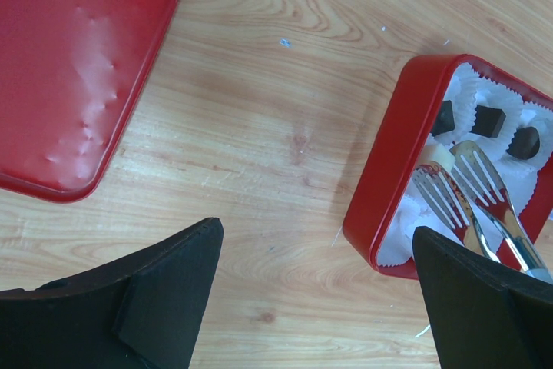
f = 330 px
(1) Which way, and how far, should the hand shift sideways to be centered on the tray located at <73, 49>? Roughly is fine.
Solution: I'd say 15 centimeters left.
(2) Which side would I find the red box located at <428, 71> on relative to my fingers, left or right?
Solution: right
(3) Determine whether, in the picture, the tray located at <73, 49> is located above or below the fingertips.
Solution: The tray located at <73, 49> appears above the fingertips in the picture.
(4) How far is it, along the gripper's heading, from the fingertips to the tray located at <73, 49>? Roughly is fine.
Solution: 11 centimeters ahead.
